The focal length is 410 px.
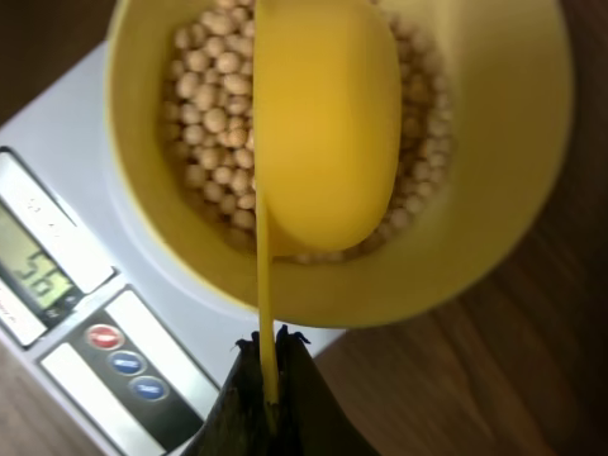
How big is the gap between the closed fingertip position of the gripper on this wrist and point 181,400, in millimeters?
95

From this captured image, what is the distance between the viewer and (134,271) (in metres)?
0.160

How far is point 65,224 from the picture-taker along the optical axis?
155 mm

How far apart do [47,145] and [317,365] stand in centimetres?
15.3

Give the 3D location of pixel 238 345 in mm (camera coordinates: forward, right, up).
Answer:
(166, -27, -48)

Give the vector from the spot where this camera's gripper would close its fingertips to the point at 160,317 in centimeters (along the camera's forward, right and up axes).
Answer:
(6.9, -4.9, -0.2)

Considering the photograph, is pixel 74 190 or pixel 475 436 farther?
pixel 475 436

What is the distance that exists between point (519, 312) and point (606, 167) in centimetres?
8.1

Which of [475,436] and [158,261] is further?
[475,436]

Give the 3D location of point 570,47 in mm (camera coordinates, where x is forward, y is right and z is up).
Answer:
(206, 125, 85)

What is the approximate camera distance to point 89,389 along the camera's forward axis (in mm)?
167

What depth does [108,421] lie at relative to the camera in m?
0.169

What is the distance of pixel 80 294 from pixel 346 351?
123mm

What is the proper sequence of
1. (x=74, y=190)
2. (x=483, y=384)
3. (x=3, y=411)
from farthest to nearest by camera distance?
(x=483, y=384) → (x=3, y=411) → (x=74, y=190)

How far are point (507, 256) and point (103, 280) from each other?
18.6cm

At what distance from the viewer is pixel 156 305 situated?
16.3 cm

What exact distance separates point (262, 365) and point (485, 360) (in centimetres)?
17.1

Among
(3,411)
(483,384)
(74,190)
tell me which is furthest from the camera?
(483,384)

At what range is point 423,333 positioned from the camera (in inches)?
8.10

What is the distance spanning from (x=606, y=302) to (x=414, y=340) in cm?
9.9

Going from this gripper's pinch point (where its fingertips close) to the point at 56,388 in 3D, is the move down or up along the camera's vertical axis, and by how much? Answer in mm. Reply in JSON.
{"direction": "down", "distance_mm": 35}

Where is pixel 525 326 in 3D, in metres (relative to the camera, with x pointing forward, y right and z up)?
(0.214, 0.108, -0.048)

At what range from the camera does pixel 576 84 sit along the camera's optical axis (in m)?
0.208

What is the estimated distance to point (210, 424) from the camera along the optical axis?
0.059 metres

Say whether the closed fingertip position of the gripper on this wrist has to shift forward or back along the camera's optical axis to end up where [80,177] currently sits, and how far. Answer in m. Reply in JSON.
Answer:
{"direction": "forward", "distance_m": 0.059}

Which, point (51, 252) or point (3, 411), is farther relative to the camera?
point (3, 411)

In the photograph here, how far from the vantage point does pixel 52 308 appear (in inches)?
6.31
